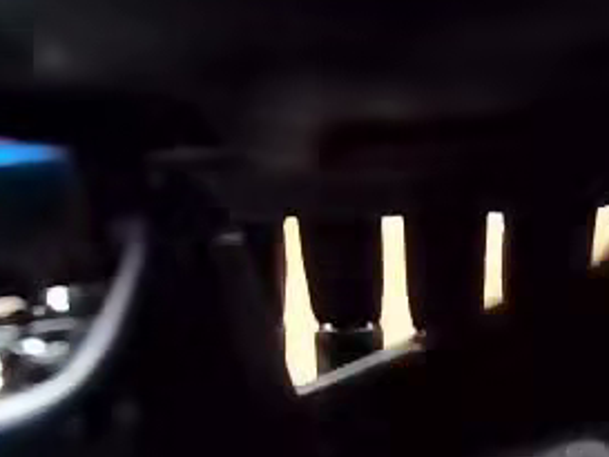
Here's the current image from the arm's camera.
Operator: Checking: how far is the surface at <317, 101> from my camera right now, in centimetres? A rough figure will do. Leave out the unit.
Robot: 6
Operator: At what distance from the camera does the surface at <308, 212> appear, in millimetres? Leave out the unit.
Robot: 70
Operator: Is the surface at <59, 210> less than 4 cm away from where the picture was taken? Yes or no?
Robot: no
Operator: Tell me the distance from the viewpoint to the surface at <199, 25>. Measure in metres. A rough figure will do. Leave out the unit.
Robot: 0.05
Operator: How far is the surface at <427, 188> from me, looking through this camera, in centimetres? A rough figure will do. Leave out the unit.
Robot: 6
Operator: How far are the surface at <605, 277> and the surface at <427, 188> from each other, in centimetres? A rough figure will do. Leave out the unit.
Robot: 6
